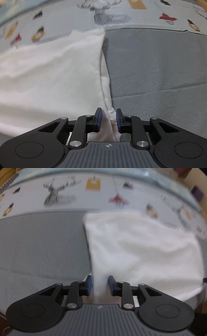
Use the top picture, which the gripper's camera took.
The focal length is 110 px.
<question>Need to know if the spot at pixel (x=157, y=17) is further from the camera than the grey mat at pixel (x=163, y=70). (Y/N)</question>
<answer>Y</answer>
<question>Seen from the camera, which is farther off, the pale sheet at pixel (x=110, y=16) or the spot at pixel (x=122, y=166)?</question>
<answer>pale sheet at pixel (x=110, y=16)</answer>
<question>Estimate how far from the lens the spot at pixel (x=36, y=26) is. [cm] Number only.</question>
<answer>36.4</answer>
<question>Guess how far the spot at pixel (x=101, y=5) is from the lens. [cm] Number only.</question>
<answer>37.4</answer>
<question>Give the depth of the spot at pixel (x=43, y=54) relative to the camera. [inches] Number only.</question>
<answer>10.8</answer>
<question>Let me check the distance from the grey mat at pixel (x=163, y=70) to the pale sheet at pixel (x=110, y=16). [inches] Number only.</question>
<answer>9.9</answer>
